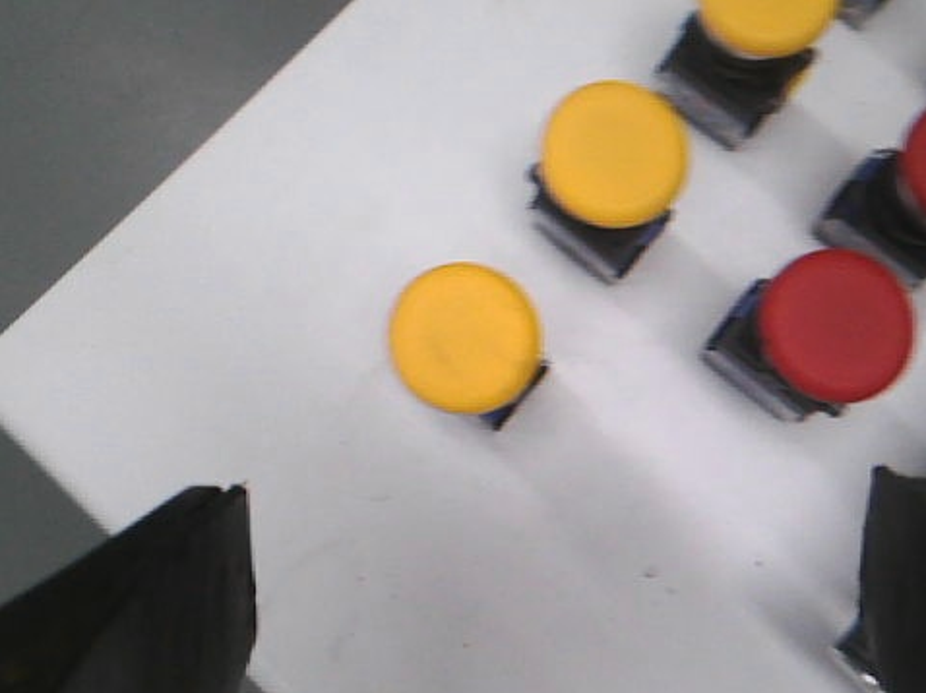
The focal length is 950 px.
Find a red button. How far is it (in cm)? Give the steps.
Location: (833, 312)
Edges: (782, 271), (892, 380)
Size in pixels = sqrt((892 - 782)^2 + (380 - 271)^2) = 155 px
True size ≈ 3.7 cm
Distance = focal length * true size / size in pixels = 950 * 3.7 / 155 = 22.7 cm
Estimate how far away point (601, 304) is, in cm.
30.7
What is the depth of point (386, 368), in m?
0.302
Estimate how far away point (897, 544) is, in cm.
10.7
